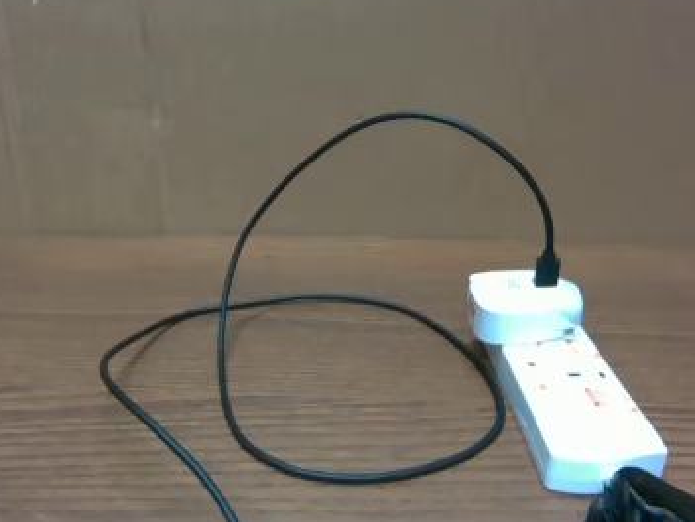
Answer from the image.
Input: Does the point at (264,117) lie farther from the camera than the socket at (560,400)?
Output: yes
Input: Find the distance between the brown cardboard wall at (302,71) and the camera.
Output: 56.9 cm or so.
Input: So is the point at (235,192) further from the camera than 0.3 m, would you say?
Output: yes
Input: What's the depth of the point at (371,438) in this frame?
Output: It's 37.3 cm away.
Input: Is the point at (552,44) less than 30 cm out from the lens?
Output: no
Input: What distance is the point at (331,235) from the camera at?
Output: 63.4 cm from the camera.
